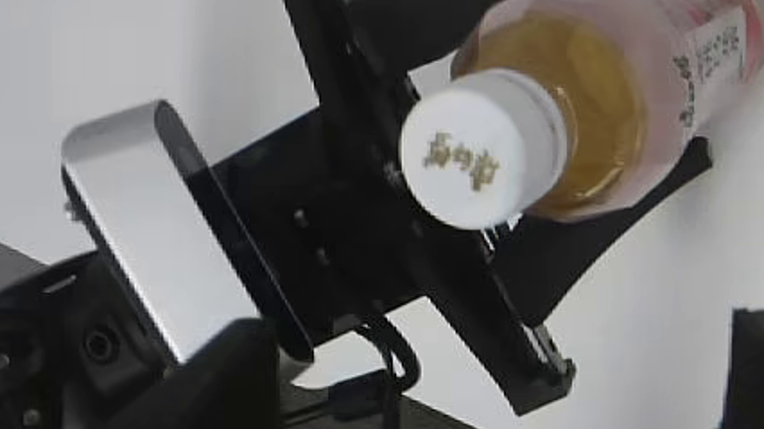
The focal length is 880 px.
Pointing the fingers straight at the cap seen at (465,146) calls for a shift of 0.6 cm left and 1.3 cm up.
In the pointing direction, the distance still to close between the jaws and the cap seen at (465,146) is 5.6 cm.
